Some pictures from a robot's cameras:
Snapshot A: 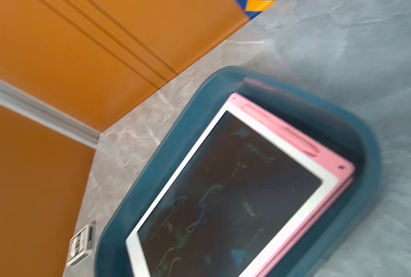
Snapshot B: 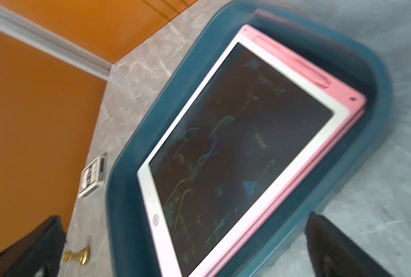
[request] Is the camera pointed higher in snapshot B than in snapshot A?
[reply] no
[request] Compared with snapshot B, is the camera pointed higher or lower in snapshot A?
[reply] higher
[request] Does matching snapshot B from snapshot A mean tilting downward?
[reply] yes
